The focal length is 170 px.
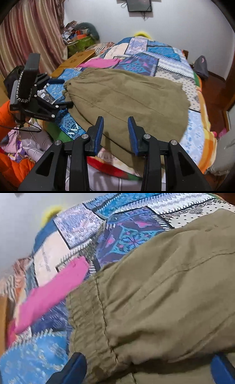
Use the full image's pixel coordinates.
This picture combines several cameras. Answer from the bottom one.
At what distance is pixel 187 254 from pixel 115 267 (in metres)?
0.09

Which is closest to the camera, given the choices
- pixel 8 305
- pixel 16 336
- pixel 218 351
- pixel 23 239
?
pixel 218 351

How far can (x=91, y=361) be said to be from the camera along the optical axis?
0.423ft

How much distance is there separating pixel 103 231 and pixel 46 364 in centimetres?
33.2

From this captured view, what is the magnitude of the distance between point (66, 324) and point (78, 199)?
57.79 inches

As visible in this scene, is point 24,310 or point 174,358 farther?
point 24,310

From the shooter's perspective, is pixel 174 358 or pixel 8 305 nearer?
pixel 174 358

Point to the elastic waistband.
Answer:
(89,329)

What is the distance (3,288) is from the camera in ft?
2.93

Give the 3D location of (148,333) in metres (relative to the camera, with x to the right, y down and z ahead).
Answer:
(0.020, 0.030, 0.110)

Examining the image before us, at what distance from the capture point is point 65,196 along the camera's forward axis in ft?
4.47

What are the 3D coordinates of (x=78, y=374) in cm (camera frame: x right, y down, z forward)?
(-2.6, 5.1, 9.3)

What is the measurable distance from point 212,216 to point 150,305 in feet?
0.94

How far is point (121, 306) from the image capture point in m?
0.15

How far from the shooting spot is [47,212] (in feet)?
4.53

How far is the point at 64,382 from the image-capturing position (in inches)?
3.02

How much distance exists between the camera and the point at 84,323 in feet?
0.57

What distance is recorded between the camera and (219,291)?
0.10 m

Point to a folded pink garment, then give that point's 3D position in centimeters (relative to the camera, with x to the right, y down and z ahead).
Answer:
(53,293), at (-15.9, 1.0, 40.4)
